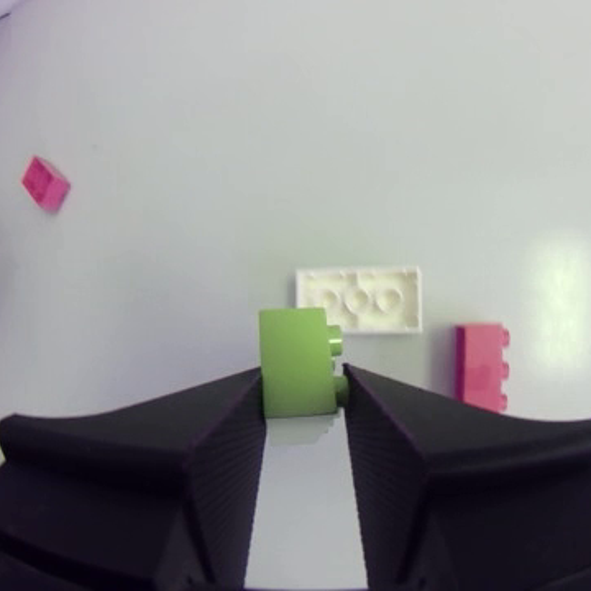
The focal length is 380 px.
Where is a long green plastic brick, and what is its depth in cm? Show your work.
Location: (296, 365)
Edge pixels: (298, 308), (304, 415)
Size in the image = sqrt((304 - 298)^2 + (415 - 308)^2) = 107 px
Actual size ≈ 3.4 cm
Depth = focal length * actual size / size in the image = 380 * 3.4 / 107 = 12.1 cm
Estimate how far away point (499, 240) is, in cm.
19.1
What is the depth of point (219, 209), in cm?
23.8
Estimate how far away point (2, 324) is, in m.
0.30
